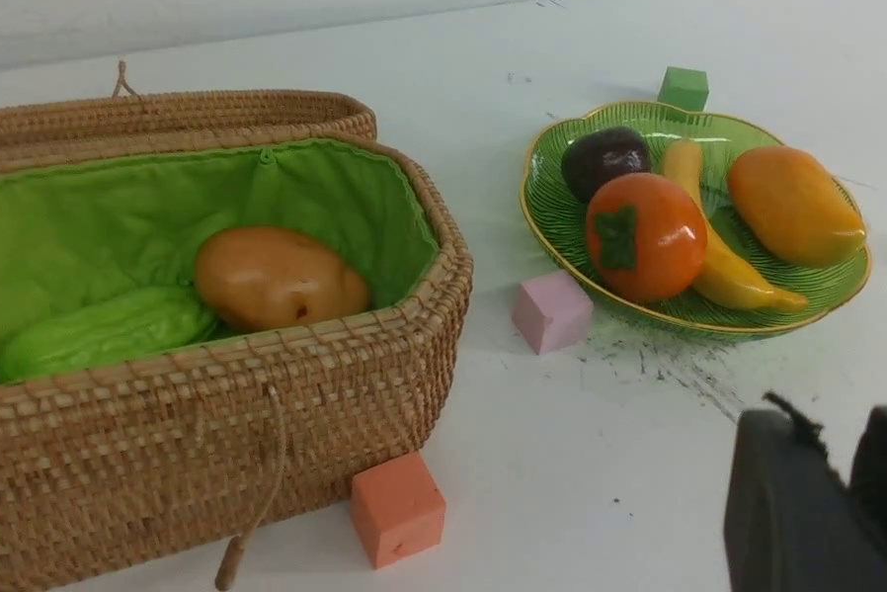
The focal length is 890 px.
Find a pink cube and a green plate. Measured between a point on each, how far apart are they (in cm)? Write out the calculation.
Pink cube: at (552, 311), depth ≈ 52.8 cm
Green plate: at (685, 313), depth ≈ 56.9 cm
Gap in the image plane ≈ 8.8 cm
Depth gap = 56.9 − 52.8 = 4.1 cm
Total distance = √(gap in the image plane² + depth gap²) = √(8.8² + 4.1²) = 9.7 cm
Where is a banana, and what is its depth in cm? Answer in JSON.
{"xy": [728, 282], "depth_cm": 55.9}
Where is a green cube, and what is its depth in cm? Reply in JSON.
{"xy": [685, 86], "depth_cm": 73.0}
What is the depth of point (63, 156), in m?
0.451
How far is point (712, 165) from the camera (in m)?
0.680
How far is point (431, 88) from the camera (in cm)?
76.6
